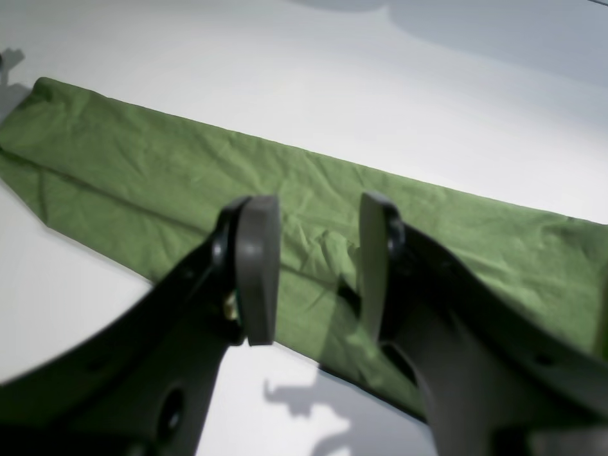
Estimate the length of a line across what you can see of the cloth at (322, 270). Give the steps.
Physical size ≈ 18.8 cm
Opposite edges: (302, 354), (350, 162)
Apparent size = sqrt((350 - 302)^2 + (354 - 162)^2) = 198 px
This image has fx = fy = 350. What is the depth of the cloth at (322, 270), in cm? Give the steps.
Depth = focal length * physical size / apparent size = 350 * 18.8 / 198 = 33.2 cm
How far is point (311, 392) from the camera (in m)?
0.277
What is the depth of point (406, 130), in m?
0.373
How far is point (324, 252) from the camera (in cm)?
31.9
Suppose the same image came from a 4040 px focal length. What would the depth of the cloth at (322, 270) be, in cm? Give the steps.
Depth = focal length * physical size / apparent size = 4040 * 18.8 / 198 = 383.6 cm
